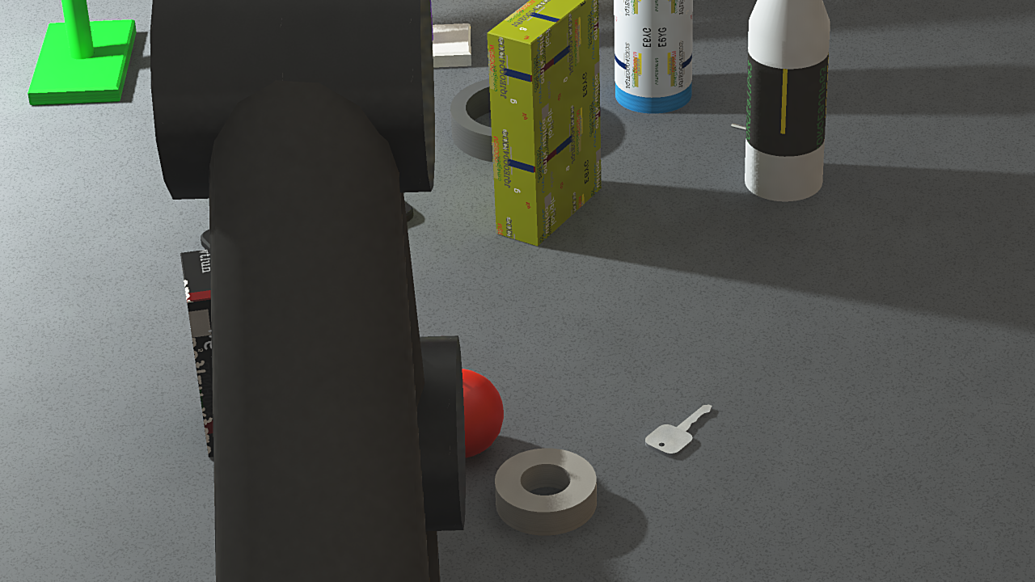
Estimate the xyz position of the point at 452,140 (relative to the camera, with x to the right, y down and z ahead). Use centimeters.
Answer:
(-5.2, -12.2, 184.6)

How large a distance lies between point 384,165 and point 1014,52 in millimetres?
1123

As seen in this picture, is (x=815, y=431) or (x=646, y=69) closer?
(x=815, y=431)

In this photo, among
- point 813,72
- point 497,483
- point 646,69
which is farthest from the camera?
point 646,69

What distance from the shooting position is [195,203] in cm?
177.9

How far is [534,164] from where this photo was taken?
1.67 metres

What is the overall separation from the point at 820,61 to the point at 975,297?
0.690ft

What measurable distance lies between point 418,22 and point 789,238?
0.82 metres

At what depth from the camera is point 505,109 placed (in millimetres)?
1659

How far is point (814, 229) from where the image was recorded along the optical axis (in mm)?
1719

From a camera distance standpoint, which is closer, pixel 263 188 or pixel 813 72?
pixel 263 188

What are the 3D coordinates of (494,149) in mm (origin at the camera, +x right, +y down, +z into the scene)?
(-17, -104, 1685)

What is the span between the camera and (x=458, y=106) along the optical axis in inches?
72.55

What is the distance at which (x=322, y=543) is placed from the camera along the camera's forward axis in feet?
2.66

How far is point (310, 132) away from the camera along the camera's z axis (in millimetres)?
914

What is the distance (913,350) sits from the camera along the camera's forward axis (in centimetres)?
158.6

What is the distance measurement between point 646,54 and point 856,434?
453 mm
